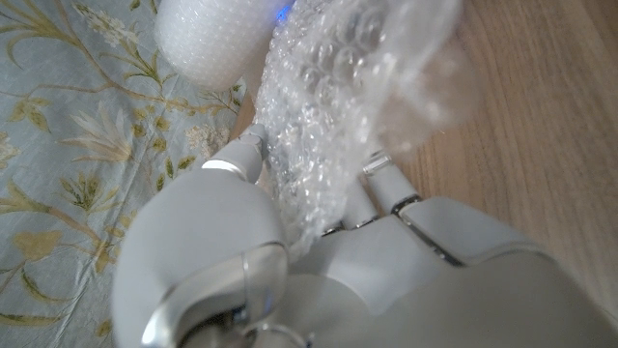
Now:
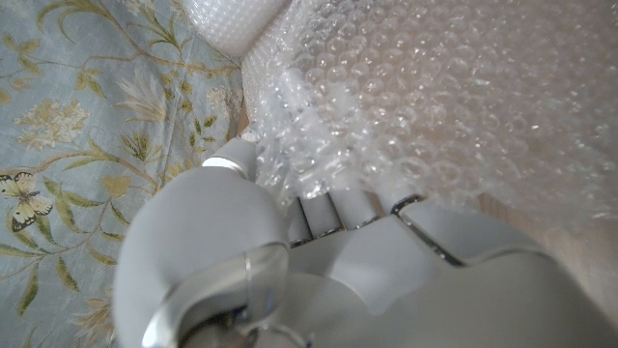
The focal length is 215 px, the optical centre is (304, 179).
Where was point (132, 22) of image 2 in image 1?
[108, 53]
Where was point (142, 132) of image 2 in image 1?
[93, 175]
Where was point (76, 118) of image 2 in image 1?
[1, 156]
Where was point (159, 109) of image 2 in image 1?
[123, 148]
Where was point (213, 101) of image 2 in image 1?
[193, 141]
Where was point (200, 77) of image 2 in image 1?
[180, 114]
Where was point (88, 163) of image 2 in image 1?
[1, 215]
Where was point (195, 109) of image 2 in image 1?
[170, 149]
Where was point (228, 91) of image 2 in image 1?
[212, 130]
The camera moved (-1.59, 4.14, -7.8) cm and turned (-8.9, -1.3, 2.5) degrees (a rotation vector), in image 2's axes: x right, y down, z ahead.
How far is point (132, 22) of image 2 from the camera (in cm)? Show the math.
Same point in image 1: (108, 53)
Lens distortion: small, but non-square pixels can throw off triangulation
Depth by eye ≈ 49.4 cm
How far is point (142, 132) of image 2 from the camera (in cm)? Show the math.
Same point in image 1: (93, 175)
Lens distortion: small
Without the rotation = (93, 175) rotated by (8.9, 1.3, -2.5) degrees = (99, 151)
Shift in x = 99 − 142 = -43 px
Pixels from centre = 99 − 304 = -205 px
Depth = (focal length × move right − pixels from centre × move ahead) ÷ shift = (215 × (-1.59) − (-205) × (-7.8)) ÷ (-43) = (-341.85 − 1599) ÷ (-43) = -1940.85 ÷ (-43) = 45.1 cm
